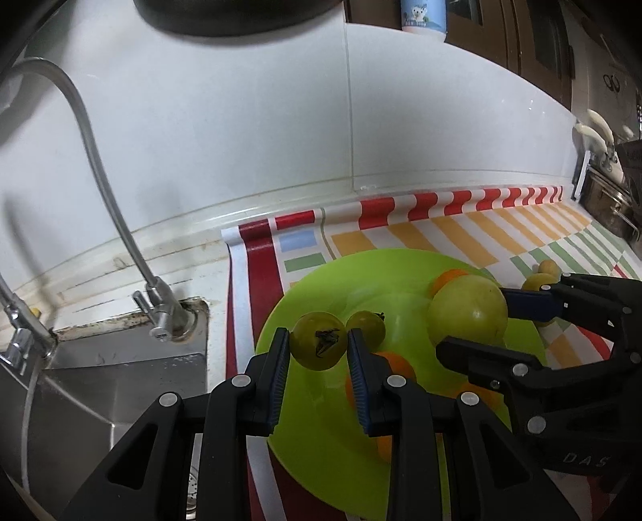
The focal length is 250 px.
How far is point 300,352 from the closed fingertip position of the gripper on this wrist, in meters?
0.023

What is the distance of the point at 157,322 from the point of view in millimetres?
176

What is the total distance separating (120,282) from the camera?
0.247m

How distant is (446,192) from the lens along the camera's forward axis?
0.942 ft

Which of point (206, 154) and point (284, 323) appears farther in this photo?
point (206, 154)

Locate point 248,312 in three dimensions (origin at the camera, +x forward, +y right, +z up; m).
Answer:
(0.214, -0.063, -0.036)

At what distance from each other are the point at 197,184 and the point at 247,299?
13.6 centimetres

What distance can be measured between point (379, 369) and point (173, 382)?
190mm

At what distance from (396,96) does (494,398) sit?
0.297 meters

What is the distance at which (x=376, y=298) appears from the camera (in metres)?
0.206

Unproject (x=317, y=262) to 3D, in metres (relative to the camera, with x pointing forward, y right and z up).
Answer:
(0.258, 0.000, 0.010)

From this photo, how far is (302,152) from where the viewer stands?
0.241 m

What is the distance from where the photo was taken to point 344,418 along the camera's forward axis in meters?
0.132

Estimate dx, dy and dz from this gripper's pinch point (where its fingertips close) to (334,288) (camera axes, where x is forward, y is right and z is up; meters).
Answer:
(0.077, 0.014, 0.021)

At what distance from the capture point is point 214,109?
0.185m

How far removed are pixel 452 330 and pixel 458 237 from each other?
0.684 ft

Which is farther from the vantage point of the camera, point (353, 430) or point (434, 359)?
point (434, 359)

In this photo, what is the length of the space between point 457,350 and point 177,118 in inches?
11.38

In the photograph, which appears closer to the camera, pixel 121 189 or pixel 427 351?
pixel 427 351

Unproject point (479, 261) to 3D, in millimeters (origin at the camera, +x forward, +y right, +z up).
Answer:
(238, 184, 12)

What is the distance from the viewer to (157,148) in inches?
7.45

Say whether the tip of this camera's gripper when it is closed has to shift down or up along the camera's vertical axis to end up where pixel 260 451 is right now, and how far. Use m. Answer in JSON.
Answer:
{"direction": "down", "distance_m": 0.076}

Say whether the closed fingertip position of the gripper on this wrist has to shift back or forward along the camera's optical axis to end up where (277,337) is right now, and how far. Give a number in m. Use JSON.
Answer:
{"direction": "back", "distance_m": 0.022}

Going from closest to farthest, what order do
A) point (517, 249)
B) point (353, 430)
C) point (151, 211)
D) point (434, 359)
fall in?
1. point (353, 430)
2. point (434, 359)
3. point (151, 211)
4. point (517, 249)

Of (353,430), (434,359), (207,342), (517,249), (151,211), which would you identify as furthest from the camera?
(517,249)

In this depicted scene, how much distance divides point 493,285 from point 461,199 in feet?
0.793

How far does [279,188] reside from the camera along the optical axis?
0.858 feet
